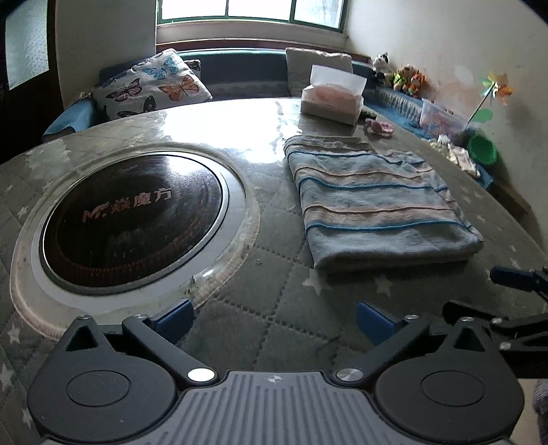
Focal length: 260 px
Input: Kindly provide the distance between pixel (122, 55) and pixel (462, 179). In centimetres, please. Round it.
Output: About 202 cm.
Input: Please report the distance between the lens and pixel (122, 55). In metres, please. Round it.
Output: 1.18 m, roughly.
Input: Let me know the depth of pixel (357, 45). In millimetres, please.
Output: Close to 2125 mm.
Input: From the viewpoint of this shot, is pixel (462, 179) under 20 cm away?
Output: nope
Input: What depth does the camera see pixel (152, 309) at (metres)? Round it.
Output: 0.16 m or so.
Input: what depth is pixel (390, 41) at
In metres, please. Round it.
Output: Roughly 1.72 m.
